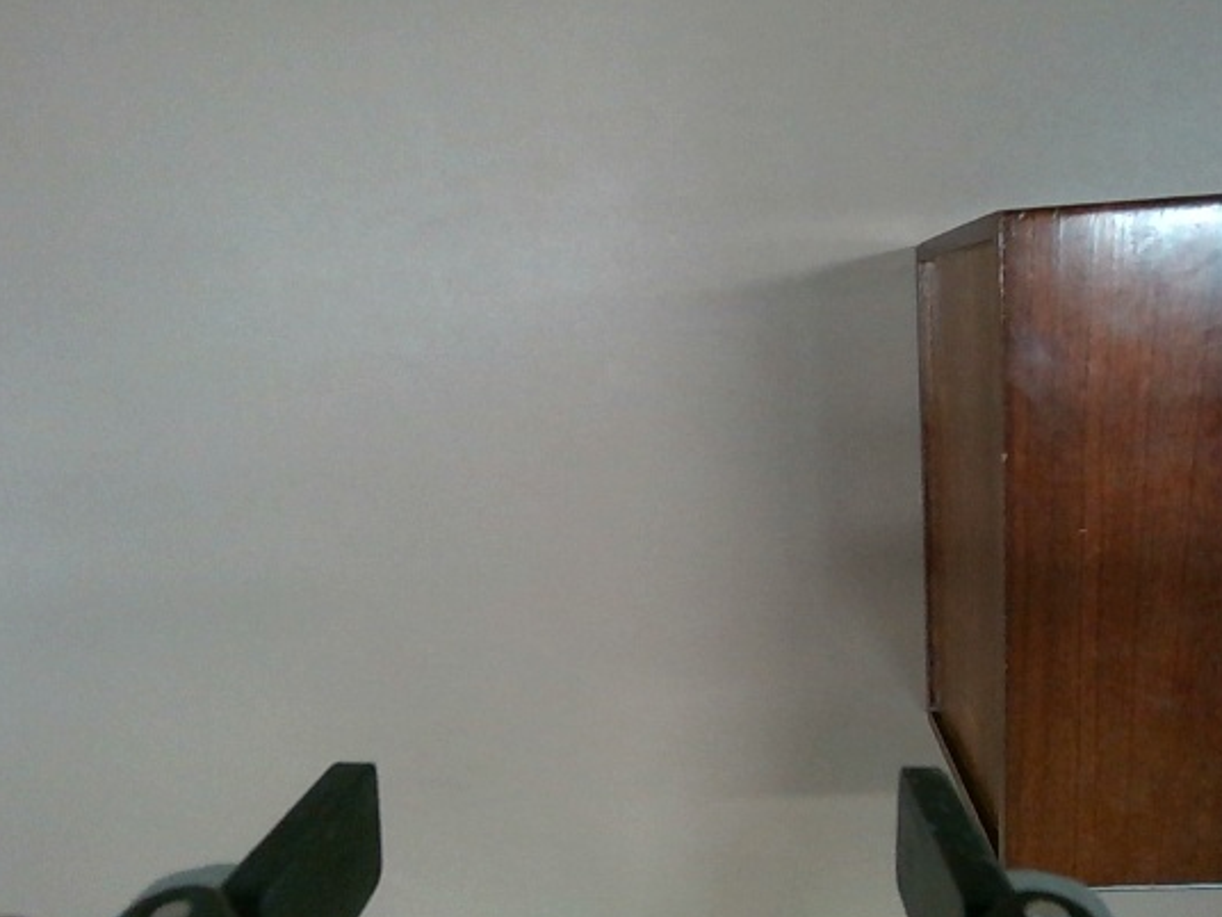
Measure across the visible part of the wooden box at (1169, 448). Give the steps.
True size ≈ 33.6 cm
Edges: (1165, 201), (1176, 880)
Size in pixels = sqrt((1176 - 1165)^2 + (880 - 201)^2) = 679 px
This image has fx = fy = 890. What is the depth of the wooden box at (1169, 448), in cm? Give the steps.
Distance from the camera = focal length * true size / size in pixels = 890 * 33.6 / 679 = 44.0 cm
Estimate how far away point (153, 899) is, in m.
0.13
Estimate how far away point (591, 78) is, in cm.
59.7
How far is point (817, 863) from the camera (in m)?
0.69
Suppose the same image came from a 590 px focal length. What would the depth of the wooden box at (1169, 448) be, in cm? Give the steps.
Distance from the camera = focal length * true size / size in pixels = 590 * 33.6 / 679 = 29.2 cm
